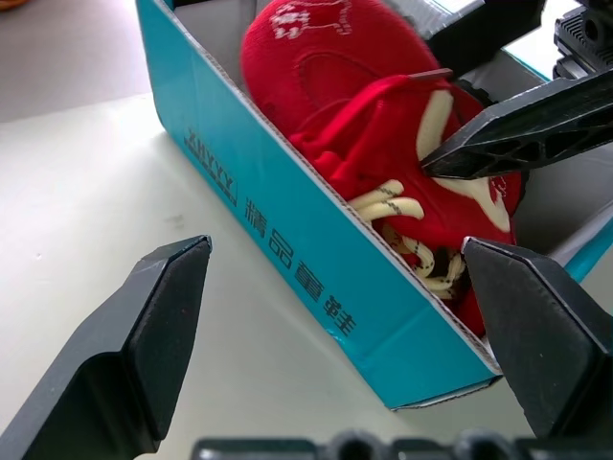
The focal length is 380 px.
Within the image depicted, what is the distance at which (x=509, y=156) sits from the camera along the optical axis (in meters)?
0.135

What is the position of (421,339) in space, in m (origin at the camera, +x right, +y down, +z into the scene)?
(0.038, 0.036, 0.124)

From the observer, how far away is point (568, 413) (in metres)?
0.064

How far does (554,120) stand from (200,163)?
0.167 m

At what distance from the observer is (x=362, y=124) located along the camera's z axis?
0.144 metres

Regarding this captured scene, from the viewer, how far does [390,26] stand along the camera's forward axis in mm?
152

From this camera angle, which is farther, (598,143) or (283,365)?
(283,365)

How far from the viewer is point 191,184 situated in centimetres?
22.1

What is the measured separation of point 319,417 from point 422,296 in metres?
0.087

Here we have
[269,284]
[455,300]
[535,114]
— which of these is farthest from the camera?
[269,284]

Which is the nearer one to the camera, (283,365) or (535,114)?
(535,114)

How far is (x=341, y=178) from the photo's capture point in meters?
0.142

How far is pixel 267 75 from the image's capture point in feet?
0.523

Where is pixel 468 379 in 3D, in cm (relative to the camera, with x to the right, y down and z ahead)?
(4.9, 4.5, 11.4)

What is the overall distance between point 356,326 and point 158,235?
0.380 ft

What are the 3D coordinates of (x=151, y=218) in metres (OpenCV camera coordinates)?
(-0.084, -0.007, 0.207)

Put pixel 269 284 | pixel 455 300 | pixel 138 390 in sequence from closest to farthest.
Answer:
pixel 138 390, pixel 455 300, pixel 269 284

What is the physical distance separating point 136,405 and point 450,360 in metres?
0.092

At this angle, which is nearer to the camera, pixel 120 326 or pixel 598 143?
pixel 120 326

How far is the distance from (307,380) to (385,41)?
0.494ft

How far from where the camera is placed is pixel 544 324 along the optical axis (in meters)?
0.069

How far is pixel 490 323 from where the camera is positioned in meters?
0.089

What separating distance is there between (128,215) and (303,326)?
0.112m
